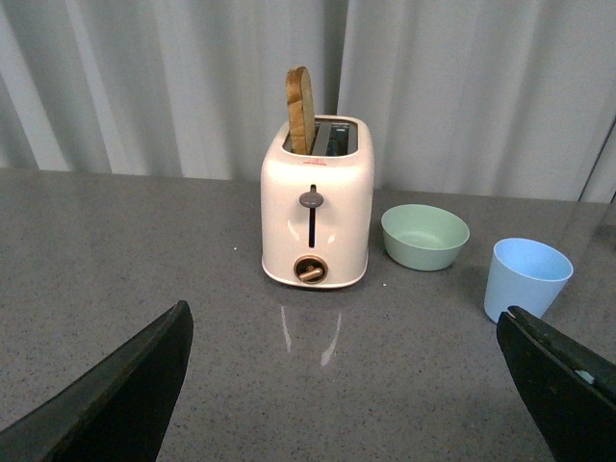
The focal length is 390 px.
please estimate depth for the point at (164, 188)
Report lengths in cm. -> 73.2 cm.
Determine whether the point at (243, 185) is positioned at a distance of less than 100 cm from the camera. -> Yes.
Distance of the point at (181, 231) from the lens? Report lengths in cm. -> 59.2 cm.
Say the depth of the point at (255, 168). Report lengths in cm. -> 75.0 cm.
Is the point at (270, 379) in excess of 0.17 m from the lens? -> Yes.
